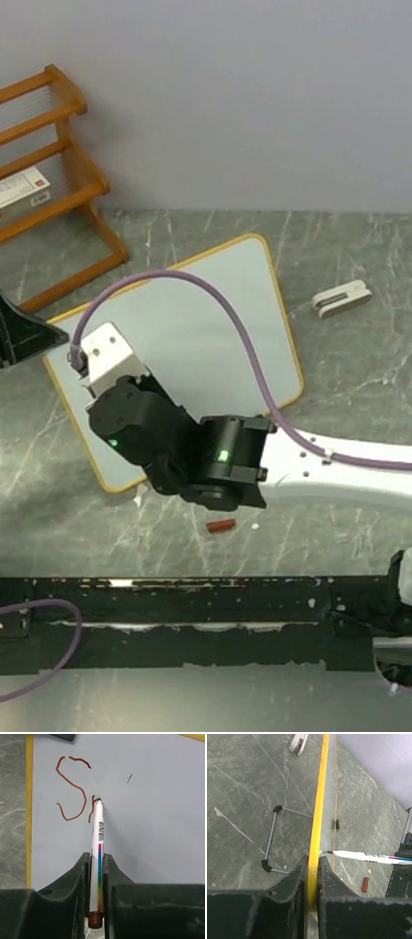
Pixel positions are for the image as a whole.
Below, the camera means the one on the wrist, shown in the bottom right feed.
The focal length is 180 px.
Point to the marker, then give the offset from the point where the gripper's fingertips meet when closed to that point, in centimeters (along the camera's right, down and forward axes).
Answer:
[381,858], offset (7.8, 0.7, 5.6)

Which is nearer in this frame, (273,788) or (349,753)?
(273,788)

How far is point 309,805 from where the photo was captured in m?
0.492

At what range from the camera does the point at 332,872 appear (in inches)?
3.99

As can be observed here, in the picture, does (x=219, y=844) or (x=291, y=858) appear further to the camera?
(x=291, y=858)

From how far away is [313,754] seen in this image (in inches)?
23.94

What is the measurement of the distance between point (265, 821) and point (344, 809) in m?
0.261

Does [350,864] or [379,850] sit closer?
[350,864]

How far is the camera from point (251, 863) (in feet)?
1.139

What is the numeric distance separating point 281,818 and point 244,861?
132mm

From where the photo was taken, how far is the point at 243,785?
0.415m

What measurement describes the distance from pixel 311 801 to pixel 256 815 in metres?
0.164

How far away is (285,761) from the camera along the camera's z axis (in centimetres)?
52.1

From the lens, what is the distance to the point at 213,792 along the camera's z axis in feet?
1.227

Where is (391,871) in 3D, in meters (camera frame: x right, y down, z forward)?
(0.246, 0.106, 0.538)

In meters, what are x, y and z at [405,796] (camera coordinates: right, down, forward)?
(0.432, -0.179, 0.802)

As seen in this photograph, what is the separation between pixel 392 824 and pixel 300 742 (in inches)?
16.90

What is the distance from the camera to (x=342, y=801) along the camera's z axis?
1.875 feet
